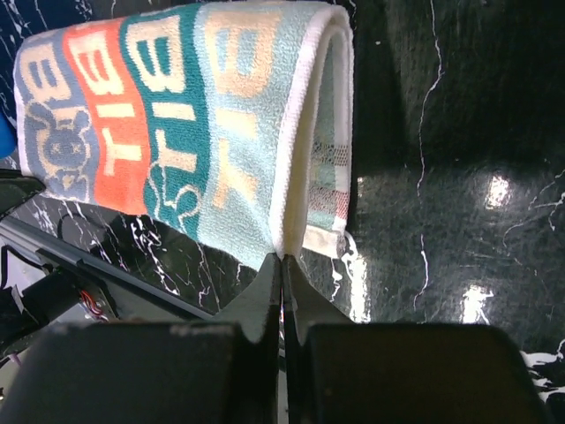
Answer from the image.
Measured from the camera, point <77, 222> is 43.6 cm away.
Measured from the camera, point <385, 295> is 21.2 cm away.
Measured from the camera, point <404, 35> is 13.7 cm away.
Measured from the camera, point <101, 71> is 20.4 cm away.
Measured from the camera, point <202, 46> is 14.9 cm away.
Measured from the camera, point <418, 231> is 17.7 cm away.
